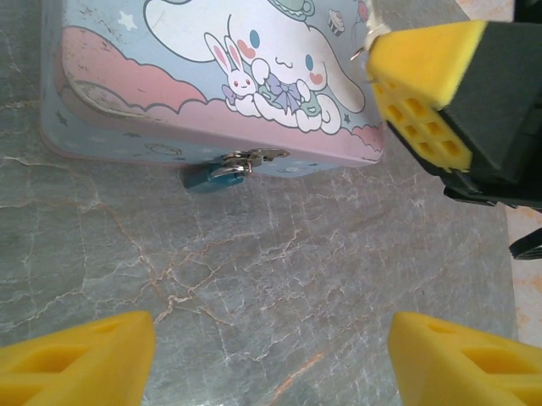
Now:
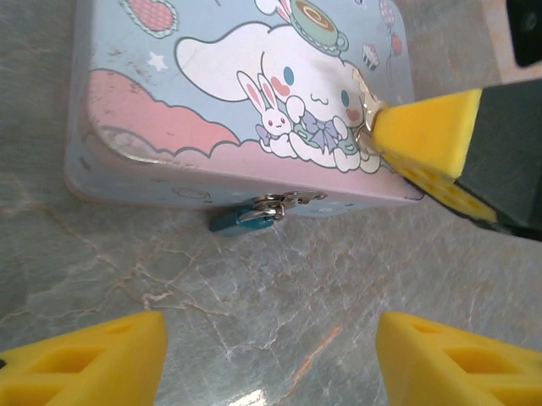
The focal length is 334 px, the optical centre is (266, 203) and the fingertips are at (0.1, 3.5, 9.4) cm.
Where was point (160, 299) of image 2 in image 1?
[181, 302]
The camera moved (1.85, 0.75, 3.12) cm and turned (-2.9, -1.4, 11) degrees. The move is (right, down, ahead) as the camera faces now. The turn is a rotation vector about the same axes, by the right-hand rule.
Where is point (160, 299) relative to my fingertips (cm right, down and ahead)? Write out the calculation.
Same point in image 1: (181, 302)
Lens distortion: small
Corrected for the turn = (181, 302) rotated by (2.9, 1.4, -11) degrees = (209, 297)
Disparity in x = 209 - 160 = 49 px
Pixels from centre = 209 - 266 = -57 px
Depth = (focal length * move right - pixels from centre * move ahead) / disparity = (334 * 1.85 - (-57) * 3.12) / 49 = (617.9 - (-177.84)) / 49 = 795.74 / 49 = 16.2 cm
Right of the camera = (x - centre x) * depth / focal length = (160 - 266) * 16.2 / 334 = -5.1 cm
Down from the camera = (y - centre y) * depth / focal length = (299 - 203) * 16.2 / 334 = 4.7 cm
From the fingertips = (right, down, depth) - fingertips = (-5.1, 4.7, 16.2) - (0.1, 3.5, 9.4) = (-5.2, 1.2, 6.8) cm
Is that point where the fingertips would close? no
